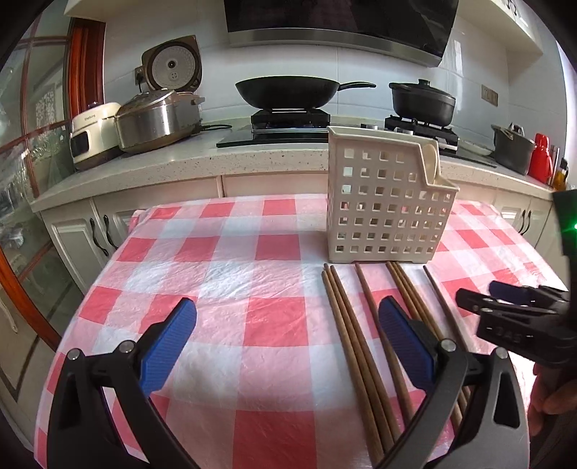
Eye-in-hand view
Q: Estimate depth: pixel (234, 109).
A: Close to 836 mm.
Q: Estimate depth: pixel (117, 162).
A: Close to 513 mm.
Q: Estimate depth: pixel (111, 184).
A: Close to 380 mm.
